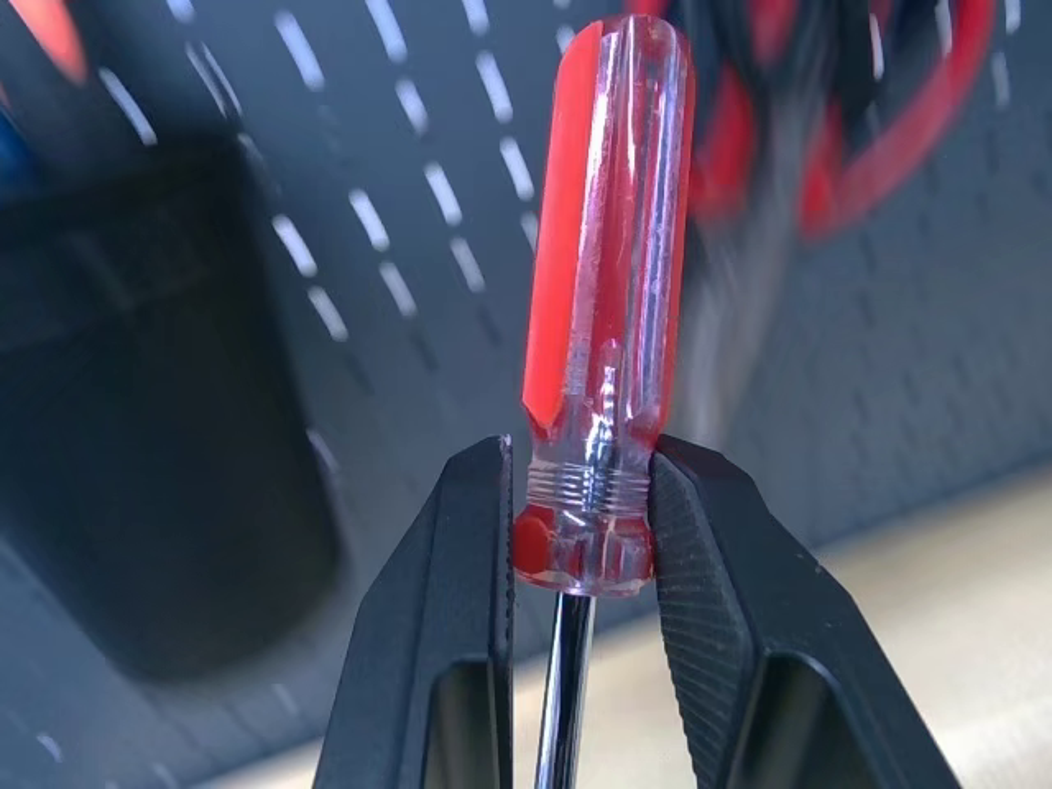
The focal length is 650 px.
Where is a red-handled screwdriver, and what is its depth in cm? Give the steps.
Location: (609, 247)
Endpoints: (523, 395), (668, 409)
Apparent size = √((668 − 523)² + (409 − 395)²) = 146 px
Real size ≈ 2.2 cm
Distance from the camera = focal length × real size / apparent size = 650 × 2.2 / 146 = 9.8 cm
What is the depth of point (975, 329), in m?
0.27
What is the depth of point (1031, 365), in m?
0.29
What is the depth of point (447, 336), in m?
0.21
